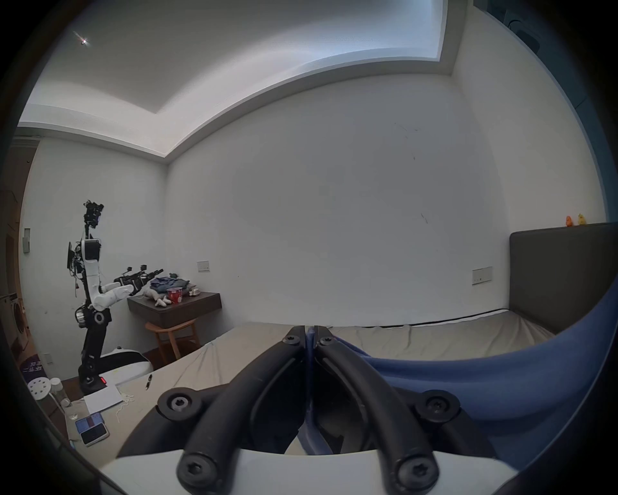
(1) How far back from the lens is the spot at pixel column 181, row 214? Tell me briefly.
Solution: The camera is 164 centimeters from the spot at pixel column 181, row 214.
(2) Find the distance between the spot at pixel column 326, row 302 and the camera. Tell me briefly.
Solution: It's 115 centimeters away.
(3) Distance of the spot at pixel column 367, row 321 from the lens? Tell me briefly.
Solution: Roughly 106 centimeters from the viewpoint.
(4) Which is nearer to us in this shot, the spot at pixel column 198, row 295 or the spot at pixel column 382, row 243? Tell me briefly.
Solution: The spot at pixel column 382, row 243 is closest.
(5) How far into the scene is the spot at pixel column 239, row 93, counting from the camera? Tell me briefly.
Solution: Depth: 127 centimeters.
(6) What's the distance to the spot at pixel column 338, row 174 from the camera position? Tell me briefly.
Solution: I'd estimate 111 centimeters.
